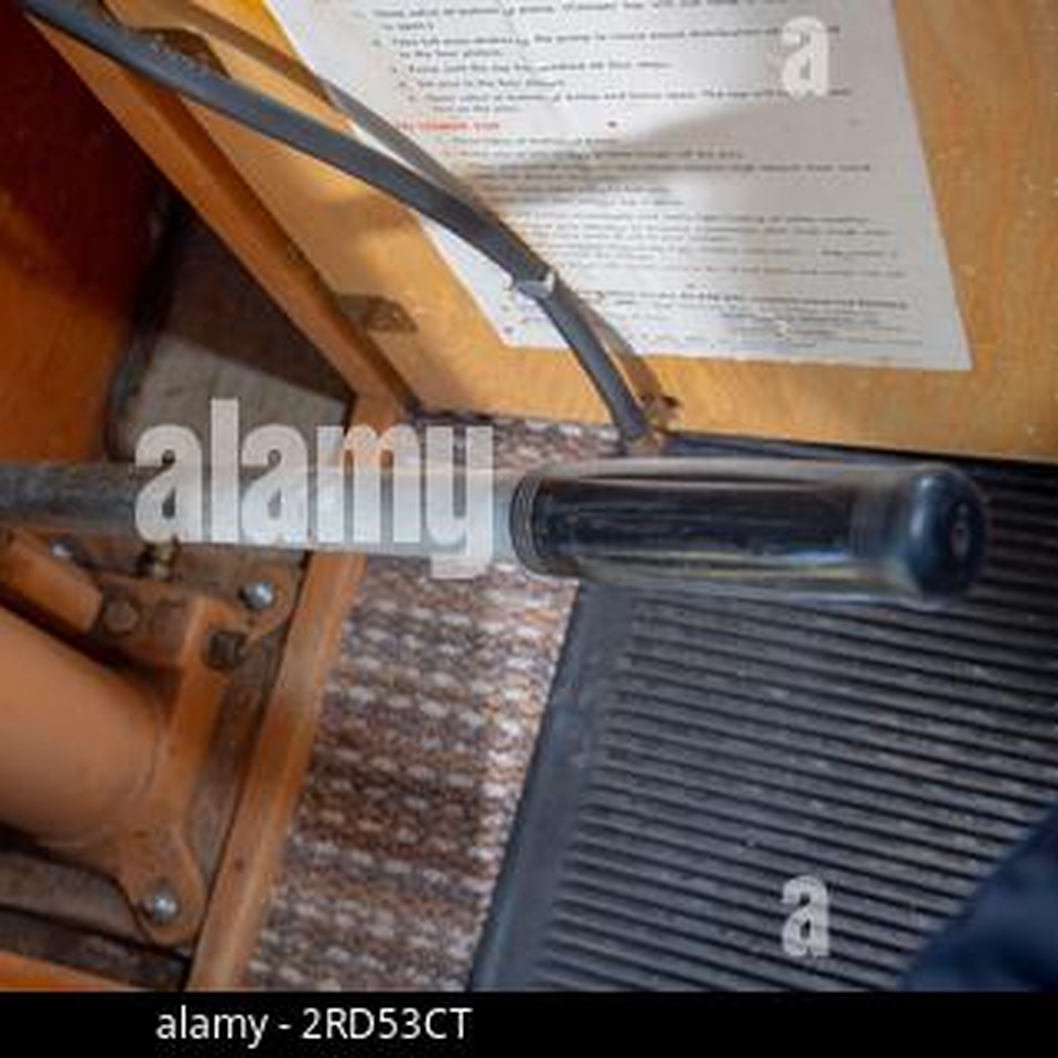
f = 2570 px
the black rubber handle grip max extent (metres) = 0.101
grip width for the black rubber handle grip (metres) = 0.028
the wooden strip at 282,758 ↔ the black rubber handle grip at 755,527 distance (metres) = 0.299
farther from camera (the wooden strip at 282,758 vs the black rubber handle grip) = wooden strip
